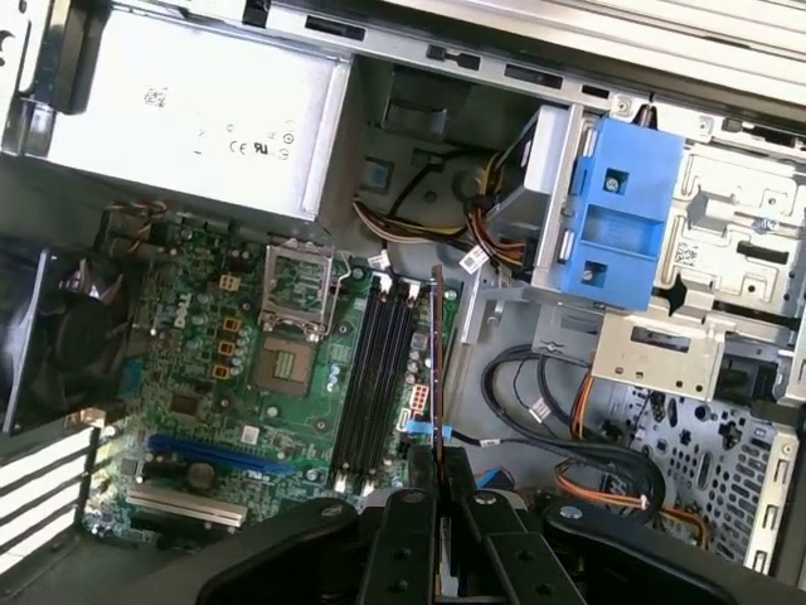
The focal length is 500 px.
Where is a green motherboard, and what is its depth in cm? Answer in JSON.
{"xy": [228, 377], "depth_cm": 37.7}
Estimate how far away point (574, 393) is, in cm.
39.3
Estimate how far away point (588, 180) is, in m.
0.23
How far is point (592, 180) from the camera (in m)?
0.22
